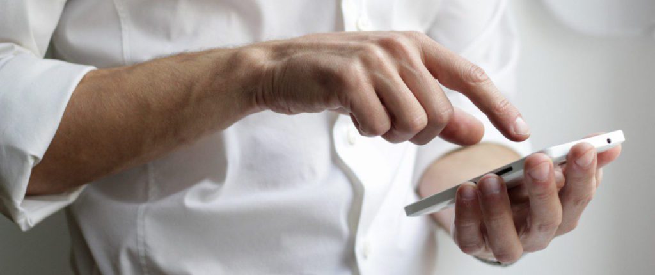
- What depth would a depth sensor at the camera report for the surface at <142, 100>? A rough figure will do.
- 62 centimetres
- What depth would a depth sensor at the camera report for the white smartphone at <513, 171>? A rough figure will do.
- 59 centimetres
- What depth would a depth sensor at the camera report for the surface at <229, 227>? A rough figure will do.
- 69 centimetres
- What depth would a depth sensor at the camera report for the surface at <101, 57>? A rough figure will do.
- 68 centimetres
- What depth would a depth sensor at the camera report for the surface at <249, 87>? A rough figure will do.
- 60 centimetres
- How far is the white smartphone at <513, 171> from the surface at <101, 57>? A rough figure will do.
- 29 centimetres
